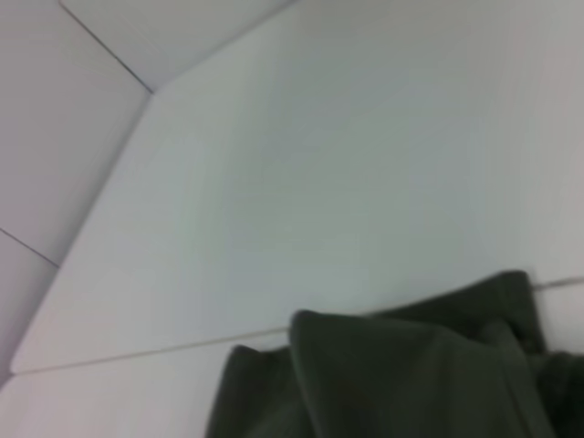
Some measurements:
Tell me the distance from the viewpoint to pixel (164, 245). I need it in mm. Roughly is fine. 674 millimeters from the camera.
Can you tell how far pixel (326, 31) is from the camera? I need it in mm. Roughly is fine. Depth: 758 millimeters.
How far is it from pixel (399, 296) over to pixel (216, 50)? I need it in mm. Roughly is fine. Estimated: 730 millimeters.
Estimate how far from the lens pixel (134, 224) is. I need it in mm. Roughly is fine. Around 772 millimeters.
Can you tell me whether pixel (399, 296) or pixel (255, 308) is closer to the camera? Should be pixel (399, 296).
Determine the distance from pixel (255, 308) to pixel (326, 31). I need it in mm. Roughly is fine. Just about 438 millimeters.
